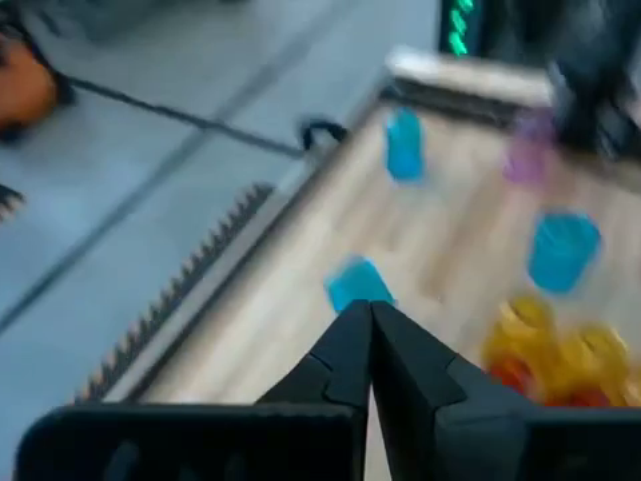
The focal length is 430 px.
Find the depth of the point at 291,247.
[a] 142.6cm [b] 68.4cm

b

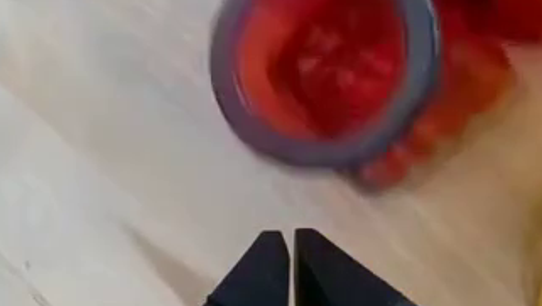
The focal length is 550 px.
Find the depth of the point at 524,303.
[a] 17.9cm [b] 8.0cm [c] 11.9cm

a

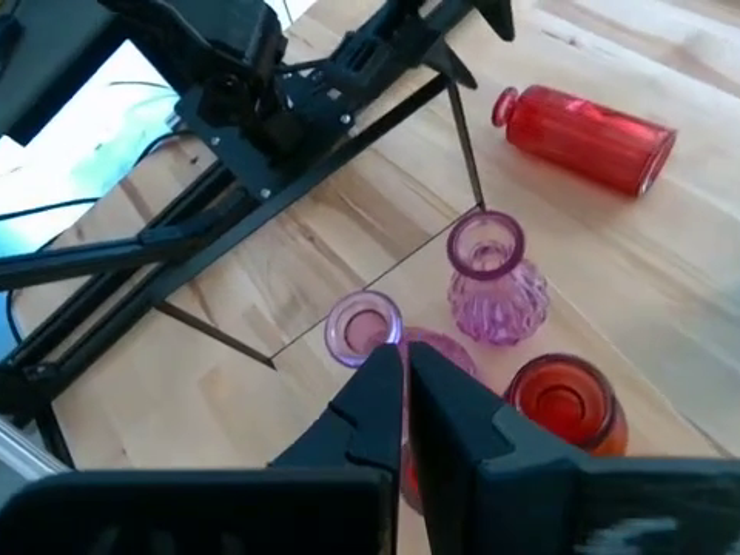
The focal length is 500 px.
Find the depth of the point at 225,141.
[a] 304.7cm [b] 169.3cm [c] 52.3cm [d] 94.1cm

c

